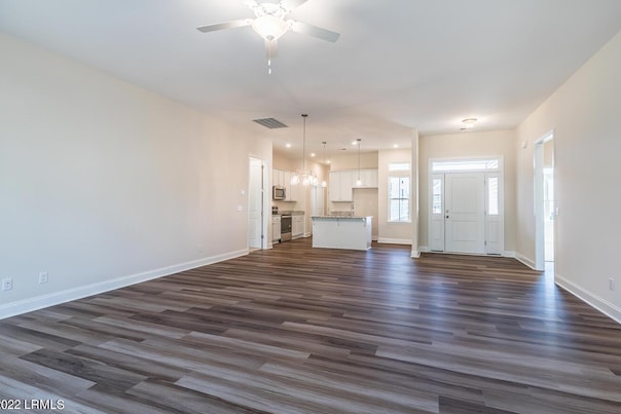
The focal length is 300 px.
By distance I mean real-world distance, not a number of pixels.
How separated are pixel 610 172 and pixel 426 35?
2.44m

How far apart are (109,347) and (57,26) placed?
3105 millimetres

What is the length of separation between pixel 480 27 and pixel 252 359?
365cm

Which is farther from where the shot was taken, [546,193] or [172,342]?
[546,193]

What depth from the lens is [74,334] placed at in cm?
271

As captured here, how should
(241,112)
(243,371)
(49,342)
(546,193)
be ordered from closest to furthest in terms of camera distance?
(243,371) < (49,342) < (241,112) < (546,193)

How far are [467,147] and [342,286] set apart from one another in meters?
5.13

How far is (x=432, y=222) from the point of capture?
25.4 ft

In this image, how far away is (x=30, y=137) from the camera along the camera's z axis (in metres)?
3.31

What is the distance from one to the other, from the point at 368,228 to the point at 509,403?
669 cm

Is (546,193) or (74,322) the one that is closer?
(74,322)

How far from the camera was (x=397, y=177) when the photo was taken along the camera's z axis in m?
9.56

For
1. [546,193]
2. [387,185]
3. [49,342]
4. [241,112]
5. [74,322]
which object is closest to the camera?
[49,342]

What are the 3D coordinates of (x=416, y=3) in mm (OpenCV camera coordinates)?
(922, -1763, 2605)

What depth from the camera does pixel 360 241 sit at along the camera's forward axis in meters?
8.00

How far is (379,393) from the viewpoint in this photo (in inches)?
72.6

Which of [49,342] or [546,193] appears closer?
[49,342]

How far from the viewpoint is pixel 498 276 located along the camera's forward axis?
16.4ft

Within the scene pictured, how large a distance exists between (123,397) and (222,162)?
196 inches

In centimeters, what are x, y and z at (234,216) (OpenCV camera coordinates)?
(-168, 20, 674)

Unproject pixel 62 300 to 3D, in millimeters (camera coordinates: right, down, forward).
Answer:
(-2925, 1100, 3587)

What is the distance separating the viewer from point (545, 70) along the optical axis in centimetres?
387

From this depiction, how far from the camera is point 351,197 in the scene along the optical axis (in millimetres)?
10789
